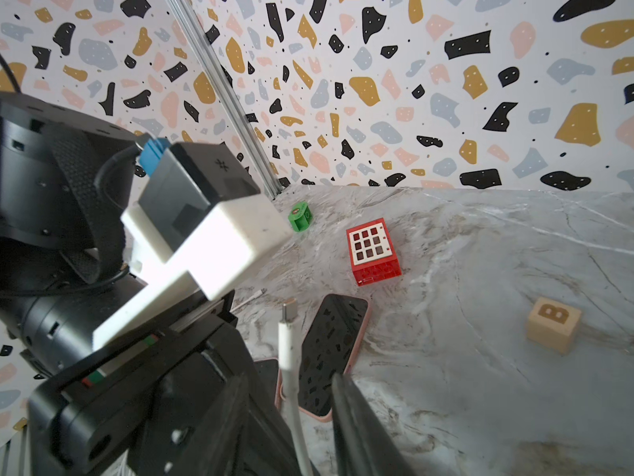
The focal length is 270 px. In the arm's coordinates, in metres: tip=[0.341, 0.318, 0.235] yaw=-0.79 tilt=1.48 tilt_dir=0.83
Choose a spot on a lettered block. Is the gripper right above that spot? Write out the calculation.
Lettered block: at (554, 325)
Where the gripper would land: (292, 388)
Error right in the picture ~ 0.169 m
Error up in the picture ~ 0.108 m
Picture right, in the arm's axes = (cos(yaw), sin(yaw)) = (cos(-0.79), sin(-0.79)) = (0.704, -0.710)
Picture up, in the arm's axes = (-sin(yaw), cos(yaw)) = (0.710, 0.704)
Move = error right * picture right + error up * picture up = 0.169 * (0.704, -0.710) + 0.108 * (0.710, 0.704) = (0.196, -0.044) m
New position = tip + move = (0.341, 0.318) + (0.196, -0.044) = (0.537, 0.274) m
Distance to move = sqrt(0.196**2 + (-0.044)**2) = 0.201 m
Lined up (within 0.02 m)? 0.201 >= 0.02, so no
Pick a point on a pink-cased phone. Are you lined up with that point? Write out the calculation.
Pink-cased phone: at (331, 354)
Where the gripper would land: (292, 388)
Error right in the picture ~ -0.041 m, after correcting for the viewing angle (in raw pixels, the point is right of the landing spot)
Error up in the picture ~ 0.152 m
Picture right, in the arm's axes = (cos(yaw), sin(yaw)) = (cos(-0.79), sin(-0.79)) = (0.704, -0.710)
Picture up, in the arm's axes = (-sin(yaw), cos(yaw)) = (0.710, 0.704)
Move = error right * picture right + error up * picture up = -0.041 * (0.704, -0.710) + 0.152 * (0.710, 0.704) = (0.079, 0.136) m
New position = tip + move = (0.341, 0.318) + (0.079, 0.136) = (0.420, 0.454) m
Distance to move = sqrt(0.079**2 + 0.136**2) = 0.157 m
Lined up (within 0.02 m)? 0.157 >= 0.02, so no
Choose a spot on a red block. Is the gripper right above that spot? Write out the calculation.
Red block: at (373, 252)
Where the gripper would land: (292, 388)
Error right in the picture ~ 0.049 m
Error up in the picture ~ 0.265 m
Picture right, in the arm's axes = (cos(yaw), sin(yaw)) = (cos(-0.79), sin(-0.79)) = (0.704, -0.710)
Picture up, in the arm's axes = (-sin(yaw), cos(yaw)) = (0.710, 0.704)
Move = error right * picture right + error up * picture up = 0.049 * (0.704, -0.710) + 0.265 * (0.710, 0.704) = (0.223, 0.152) m
New position = tip + move = (0.341, 0.318) + (0.223, 0.152) = (0.564, 0.470) m
Distance to move = sqrt(0.223**2 + 0.152**2) = 0.270 m
Lined up (within 0.02 m)? 0.270 >= 0.02, so no
